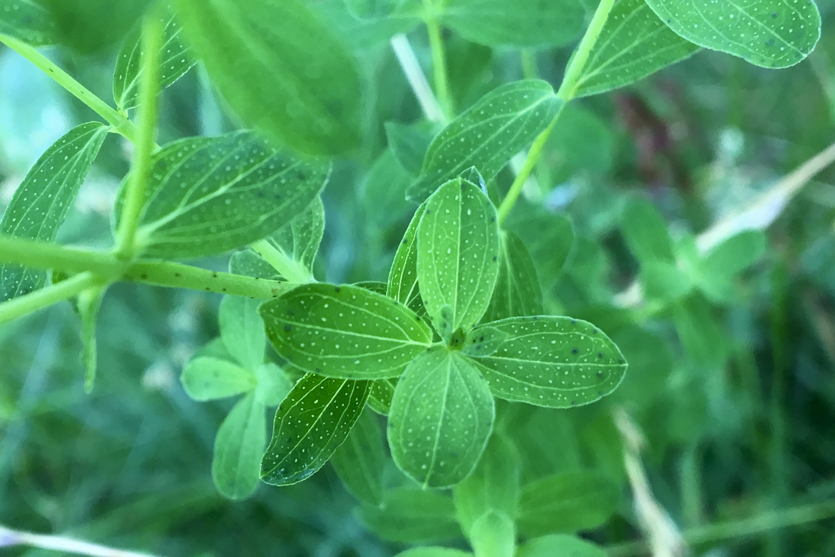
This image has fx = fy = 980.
Range to the green stem at 143,137? I'd estimate 3.2 in.
Range to the spot at 469,289? I'd estimate 4.0 in.
Range to the green leaf at 222,194? I'd estimate 3.5 in.
Range to the spot at 330,88? I'd estimate 2.9 in.
Range to the spot at 498,473? I'd estimate 5.3 in.
Range to the spot at 335,92? I'd estimate 2.9 in.
how far between the green leaf at 222,194 and the green stem at 143,137 Best guess: 0.4 in.
